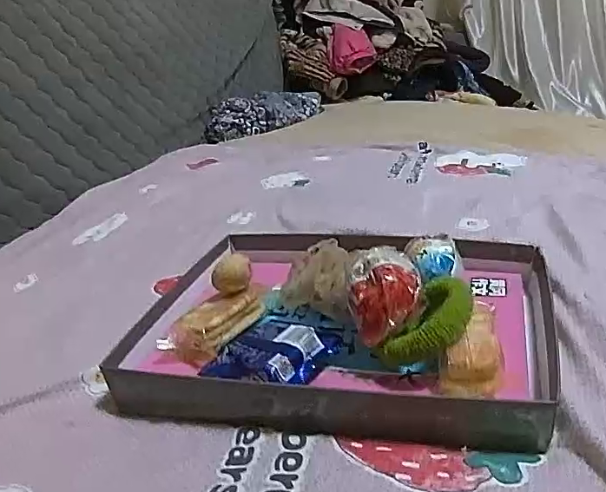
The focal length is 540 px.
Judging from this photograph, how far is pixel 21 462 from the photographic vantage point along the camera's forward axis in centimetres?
30.6

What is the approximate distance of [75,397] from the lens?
37.2 cm

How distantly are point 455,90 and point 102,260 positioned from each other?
168.8cm

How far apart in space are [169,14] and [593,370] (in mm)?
1320

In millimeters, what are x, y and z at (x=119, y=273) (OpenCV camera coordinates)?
(-204, 21, 568)

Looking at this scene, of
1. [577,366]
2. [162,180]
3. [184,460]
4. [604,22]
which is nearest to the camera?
[184,460]

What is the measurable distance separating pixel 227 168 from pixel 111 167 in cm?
32.7

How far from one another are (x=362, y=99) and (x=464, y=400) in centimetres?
172.4

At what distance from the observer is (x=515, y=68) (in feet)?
7.622

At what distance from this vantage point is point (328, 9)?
198.0 cm

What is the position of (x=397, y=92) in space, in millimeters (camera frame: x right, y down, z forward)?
(315, -572, 1886)

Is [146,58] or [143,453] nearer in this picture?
[143,453]

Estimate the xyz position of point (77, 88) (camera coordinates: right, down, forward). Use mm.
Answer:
(-465, -340, 993)

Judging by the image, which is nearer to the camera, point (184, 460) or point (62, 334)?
point (184, 460)

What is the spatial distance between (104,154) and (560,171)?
865mm

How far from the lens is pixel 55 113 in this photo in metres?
0.938

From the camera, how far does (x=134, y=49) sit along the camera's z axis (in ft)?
3.796

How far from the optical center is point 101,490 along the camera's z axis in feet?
0.912

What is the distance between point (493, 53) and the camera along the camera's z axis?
2.366 m

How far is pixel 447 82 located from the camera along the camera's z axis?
195.9 centimetres

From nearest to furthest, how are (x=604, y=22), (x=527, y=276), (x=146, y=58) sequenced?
(x=527, y=276), (x=146, y=58), (x=604, y=22)

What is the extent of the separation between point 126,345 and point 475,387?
257 millimetres

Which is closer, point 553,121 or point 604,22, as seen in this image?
point 553,121
